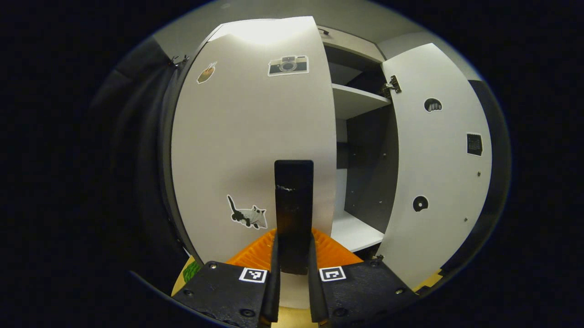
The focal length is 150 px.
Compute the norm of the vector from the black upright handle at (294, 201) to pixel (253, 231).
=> Approx. 4 in
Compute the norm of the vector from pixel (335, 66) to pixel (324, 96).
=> Approx. 13 in
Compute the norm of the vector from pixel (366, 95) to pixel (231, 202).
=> Approx. 14 in
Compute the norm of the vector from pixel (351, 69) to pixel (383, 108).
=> Approx. 7 in
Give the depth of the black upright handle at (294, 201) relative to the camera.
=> Approx. 5 in
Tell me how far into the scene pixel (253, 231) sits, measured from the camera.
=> Approx. 7 in
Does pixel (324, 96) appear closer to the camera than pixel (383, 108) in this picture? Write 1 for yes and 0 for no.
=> 1
